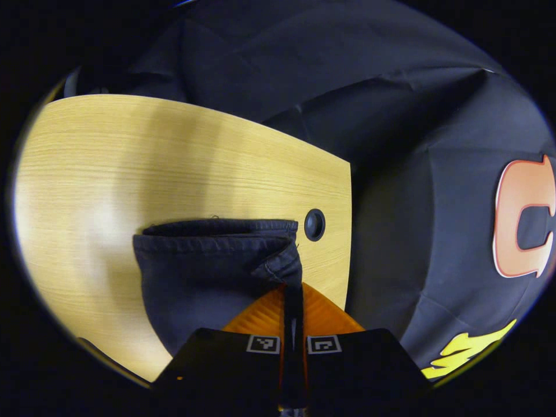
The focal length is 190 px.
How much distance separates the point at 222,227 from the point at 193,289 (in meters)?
0.07

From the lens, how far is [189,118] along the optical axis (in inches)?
6.03

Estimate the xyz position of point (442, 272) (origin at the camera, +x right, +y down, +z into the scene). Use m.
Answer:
(0.304, 0.136, 0.222)

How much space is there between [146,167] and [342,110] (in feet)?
1.53

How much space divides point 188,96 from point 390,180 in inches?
28.47

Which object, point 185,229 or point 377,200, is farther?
point 377,200

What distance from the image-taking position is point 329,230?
323 mm

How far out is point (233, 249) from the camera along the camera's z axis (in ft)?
0.54

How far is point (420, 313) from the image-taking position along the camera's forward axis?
23.5cm

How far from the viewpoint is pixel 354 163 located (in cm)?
39.4

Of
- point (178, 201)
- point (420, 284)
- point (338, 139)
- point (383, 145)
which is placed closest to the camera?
point (178, 201)

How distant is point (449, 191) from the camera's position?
0.23 m

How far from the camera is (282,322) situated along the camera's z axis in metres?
0.08

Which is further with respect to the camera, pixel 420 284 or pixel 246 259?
pixel 420 284

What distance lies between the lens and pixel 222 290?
15.6cm

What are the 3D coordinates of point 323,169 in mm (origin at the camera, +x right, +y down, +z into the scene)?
(80, -79, 314)

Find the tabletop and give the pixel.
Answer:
[118,162]

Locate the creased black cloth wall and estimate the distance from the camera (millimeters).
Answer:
[390, 116], 313 millimeters

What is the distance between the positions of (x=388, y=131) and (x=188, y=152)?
39.1 centimetres
